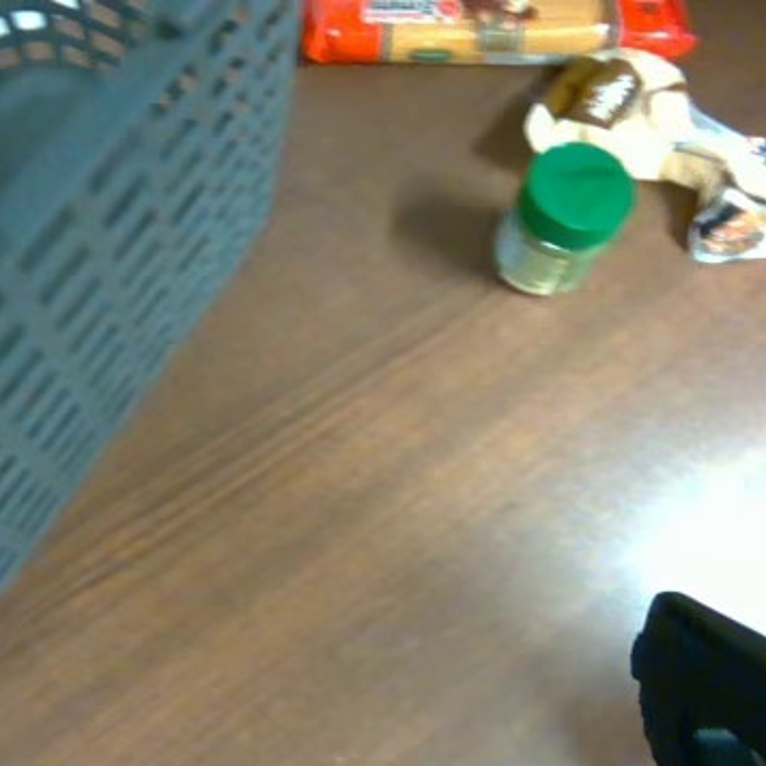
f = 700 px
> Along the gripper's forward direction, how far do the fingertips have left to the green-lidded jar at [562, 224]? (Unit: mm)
343
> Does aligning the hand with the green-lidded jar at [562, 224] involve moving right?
Yes.
